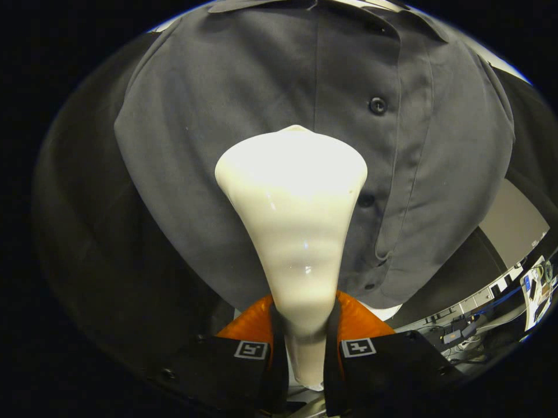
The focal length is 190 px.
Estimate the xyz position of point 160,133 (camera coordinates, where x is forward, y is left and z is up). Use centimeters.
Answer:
(12.3, 10.2, 7.2)

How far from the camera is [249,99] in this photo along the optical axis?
0.377ft

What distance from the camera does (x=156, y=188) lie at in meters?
0.148

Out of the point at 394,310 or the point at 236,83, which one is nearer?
the point at 236,83

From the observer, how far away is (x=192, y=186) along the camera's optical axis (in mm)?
154

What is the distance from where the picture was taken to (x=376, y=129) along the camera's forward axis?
0.121 meters

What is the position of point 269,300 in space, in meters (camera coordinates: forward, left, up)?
(0.121, 0.008, -0.074)

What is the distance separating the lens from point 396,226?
18.2cm

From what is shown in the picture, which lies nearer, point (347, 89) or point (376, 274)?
point (347, 89)

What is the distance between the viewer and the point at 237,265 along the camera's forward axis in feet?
0.683

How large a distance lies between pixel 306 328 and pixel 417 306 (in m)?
0.548

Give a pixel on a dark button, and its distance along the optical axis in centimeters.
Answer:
(377, 105), 11.0 centimeters

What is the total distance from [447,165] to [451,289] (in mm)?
369

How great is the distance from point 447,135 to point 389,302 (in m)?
0.354

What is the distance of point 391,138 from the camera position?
124 millimetres

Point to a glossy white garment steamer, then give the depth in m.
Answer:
(293, 232), 0.108 m

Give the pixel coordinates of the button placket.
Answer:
(393, 174)

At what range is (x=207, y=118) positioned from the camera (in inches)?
4.76

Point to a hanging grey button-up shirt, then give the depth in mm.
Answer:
[231,133], 128 mm

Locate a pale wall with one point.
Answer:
(512, 223)

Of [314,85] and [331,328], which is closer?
[331,328]
